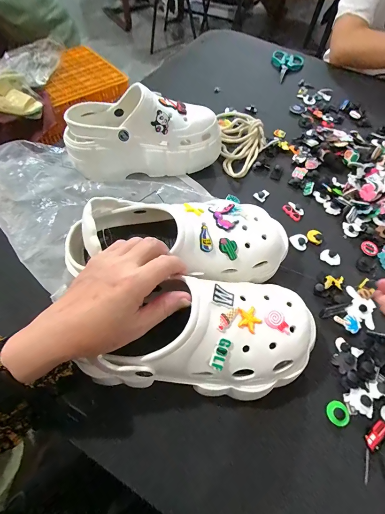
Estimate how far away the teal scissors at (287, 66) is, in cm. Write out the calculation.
Opposite edges: (281, 49), (281, 83)
Actual size parallel to the image plane ~ 8.6 cm
Apparent size = 83 - 49 = 34 px
Focal length ~ 270 px
Distance from the camera = focal length * actual size / apparent size = 270 * 8.6 / 34 = 68.3 cm
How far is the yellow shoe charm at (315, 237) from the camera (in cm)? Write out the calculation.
Opposite edges: (306, 235), (322, 235)
Actual size parallel to the image plane ~ 2.5 cm
Apparent size = 322 - 306 = 16 px
Distance from the camera = focal length * actual size / apparent size = 270 * 2.5 / 16 = 42.2 cm
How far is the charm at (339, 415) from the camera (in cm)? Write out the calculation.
Opposite edges: (337, 400), (337, 427)
Actual size parallel to the image plane ~ 3.0 cm
Apparent size = 427 - 400 = 27 px
Distance from the camera = focal length * actual size / apparent size = 270 * 3.0 / 27 = 30.0 cm
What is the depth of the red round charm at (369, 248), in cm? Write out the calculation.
Opposite edges: (360, 248), (378, 248)
Actual size parallel to the image plane ~ 2.8 cm
Apparent size = 378 - 360 = 18 px
Distance from the camera = focal length * actual size / apparent size = 270 * 2.8 / 18 = 42.0 cm
